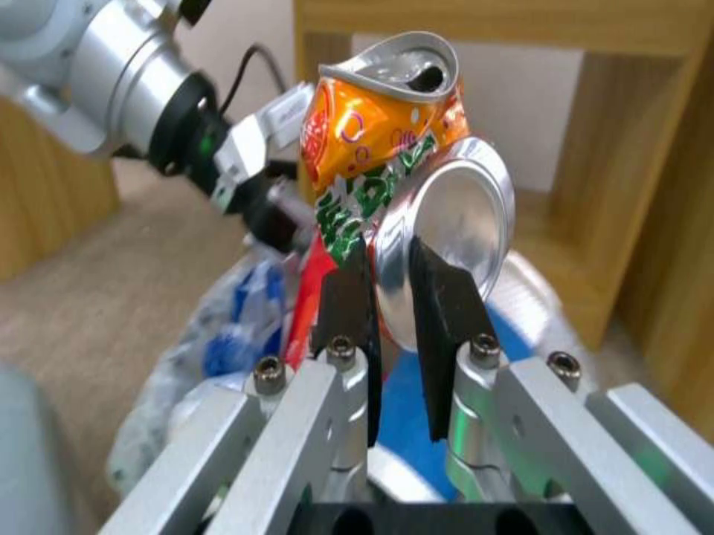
What's the camera depth reading for the spot at <604, 110>? (in cm) Format: JSON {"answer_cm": 67.7}
Tell me the distance from the camera to the spot at <468, 212>. (in cm) Format: JSON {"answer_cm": 15.0}
Give the depth of the spot at <445, 197> relative to the camera. (in cm) Format: JSON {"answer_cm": 14.6}
is the spot at <248, 330> further away than 9 centimetres from cam
Format: JSON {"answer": true}
Quick one: depth of the spot at <148, 42>? (in cm) Format: JSON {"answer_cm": 22.7}
Need depth of the spot at <367, 128> from the camera. (in cm) Format: JSON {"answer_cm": 15.1}
Estimate the distance between the camera and the spot at <339, 91>. (in cm) Format: JSON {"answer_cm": 15.6}
